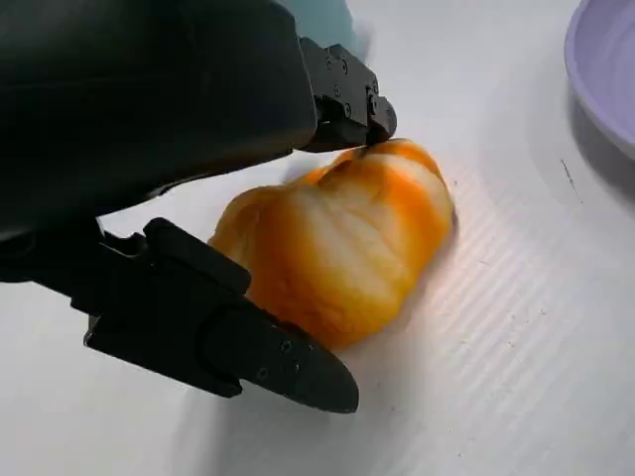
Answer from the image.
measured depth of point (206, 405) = 7 in
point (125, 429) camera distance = 7 in
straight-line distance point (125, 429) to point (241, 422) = 3 in
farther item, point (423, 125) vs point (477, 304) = point (423, 125)
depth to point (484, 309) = 5 in
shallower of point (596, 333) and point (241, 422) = point (596, 333)
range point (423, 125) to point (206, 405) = 7 in
